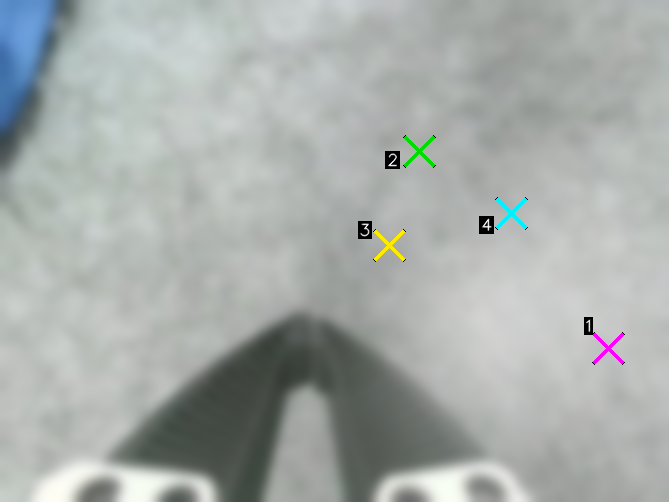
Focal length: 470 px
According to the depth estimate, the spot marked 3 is 20 centimetres from the camera.
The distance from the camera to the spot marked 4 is 19 centimetres.
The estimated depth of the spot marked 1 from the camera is 19 centimetres.
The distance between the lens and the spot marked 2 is 20 centimetres.
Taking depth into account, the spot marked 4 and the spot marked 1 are 6 centimetres apart.
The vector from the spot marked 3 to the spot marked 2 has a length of 4 centimetres.
